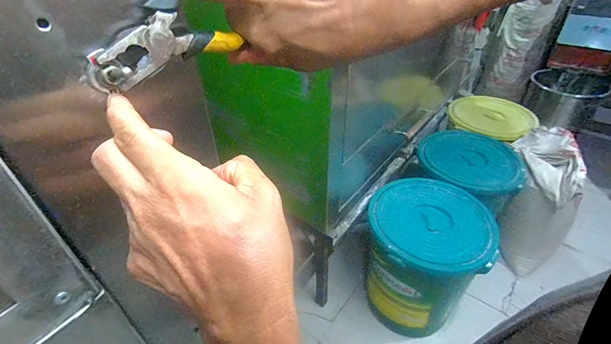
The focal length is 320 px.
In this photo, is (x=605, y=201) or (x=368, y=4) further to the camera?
(x=605, y=201)

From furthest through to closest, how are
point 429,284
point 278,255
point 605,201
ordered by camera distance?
point 605,201 > point 429,284 > point 278,255

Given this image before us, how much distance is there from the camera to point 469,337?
1.397 m

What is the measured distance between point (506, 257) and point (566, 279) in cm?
31.2

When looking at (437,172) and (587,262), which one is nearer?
(437,172)

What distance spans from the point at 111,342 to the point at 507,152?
66.07 inches

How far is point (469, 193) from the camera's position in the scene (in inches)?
51.28

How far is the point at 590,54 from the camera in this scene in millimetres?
2164

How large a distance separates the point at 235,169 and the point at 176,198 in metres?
0.056

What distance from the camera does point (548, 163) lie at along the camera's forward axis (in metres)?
1.430

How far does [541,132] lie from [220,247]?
1.826m

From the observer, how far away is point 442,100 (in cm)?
197.4

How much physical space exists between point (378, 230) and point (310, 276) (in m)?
0.542

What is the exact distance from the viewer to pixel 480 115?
1.751 m

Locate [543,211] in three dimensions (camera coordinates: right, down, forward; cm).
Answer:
(101.9, 16.8, 138.3)

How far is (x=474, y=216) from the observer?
47.17 inches

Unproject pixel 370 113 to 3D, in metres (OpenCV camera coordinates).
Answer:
(0.267, -0.237, 1.316)

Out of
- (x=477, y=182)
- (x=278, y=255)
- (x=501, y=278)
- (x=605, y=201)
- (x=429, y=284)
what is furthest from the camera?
(x=605, y=201)

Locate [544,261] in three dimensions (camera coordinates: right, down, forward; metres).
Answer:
(1.211, 0.454, 1.637)

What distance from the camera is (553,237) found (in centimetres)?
152.3

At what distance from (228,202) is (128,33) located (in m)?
0.119

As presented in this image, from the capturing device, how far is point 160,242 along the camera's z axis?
0.560ft

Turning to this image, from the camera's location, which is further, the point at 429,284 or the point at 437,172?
the point at 437,172
